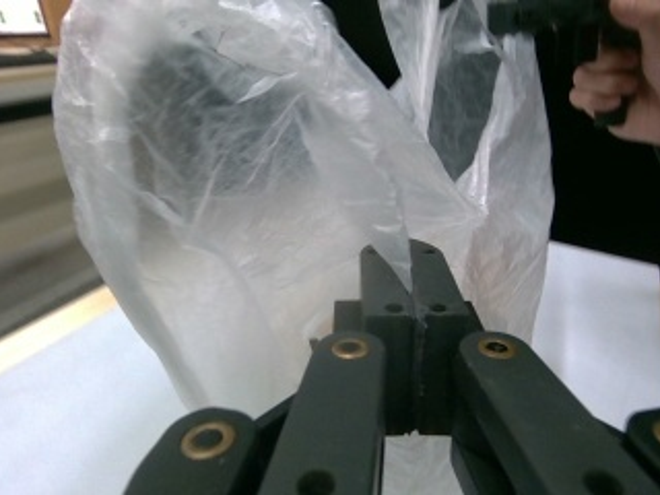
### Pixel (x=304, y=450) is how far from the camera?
Roughly 5.3 centimeters.

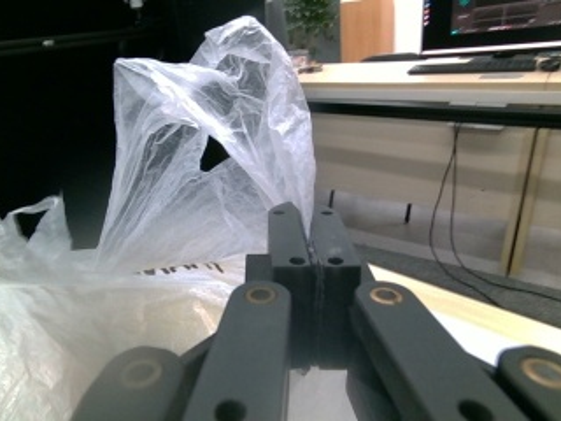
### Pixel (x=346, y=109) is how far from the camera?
Roughly 123.3 centimeters.

